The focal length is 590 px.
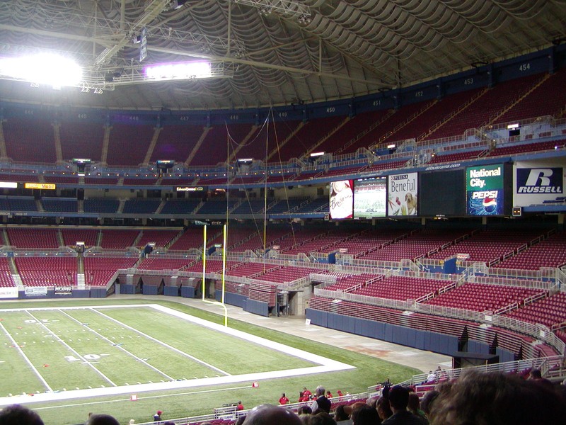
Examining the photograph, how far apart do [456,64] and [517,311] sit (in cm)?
2621

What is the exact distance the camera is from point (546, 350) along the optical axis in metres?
20.8

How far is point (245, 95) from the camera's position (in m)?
64.4

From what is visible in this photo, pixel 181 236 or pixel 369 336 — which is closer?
pixel 369 336

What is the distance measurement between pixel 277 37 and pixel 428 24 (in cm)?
1292

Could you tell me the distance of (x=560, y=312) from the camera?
24797 mm

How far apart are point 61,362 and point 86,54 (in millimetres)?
28753

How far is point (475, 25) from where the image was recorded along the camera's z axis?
1549 inches

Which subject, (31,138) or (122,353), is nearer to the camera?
(122,353)

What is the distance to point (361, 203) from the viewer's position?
141ft

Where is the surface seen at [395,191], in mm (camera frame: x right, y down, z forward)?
(7618, -1409, 39906)

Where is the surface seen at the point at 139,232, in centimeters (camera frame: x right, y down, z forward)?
(-1554, 219, 6412)

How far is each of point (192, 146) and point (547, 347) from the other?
168ft

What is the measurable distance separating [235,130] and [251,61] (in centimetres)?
2442

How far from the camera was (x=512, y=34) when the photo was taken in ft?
134

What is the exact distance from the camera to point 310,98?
62719mm

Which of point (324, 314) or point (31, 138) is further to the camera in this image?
point (31, 138)

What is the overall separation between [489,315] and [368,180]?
16.9 meters

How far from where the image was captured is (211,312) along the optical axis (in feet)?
145

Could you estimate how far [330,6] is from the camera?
1567 inches

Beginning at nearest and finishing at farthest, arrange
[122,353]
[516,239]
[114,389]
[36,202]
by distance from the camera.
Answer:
[114,389]
[122,353]
[516,239]
[36,202]

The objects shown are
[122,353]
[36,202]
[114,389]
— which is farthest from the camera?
[36,202]

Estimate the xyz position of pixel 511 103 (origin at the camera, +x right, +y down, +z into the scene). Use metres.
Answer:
(15.61, -7.41, 40.31)
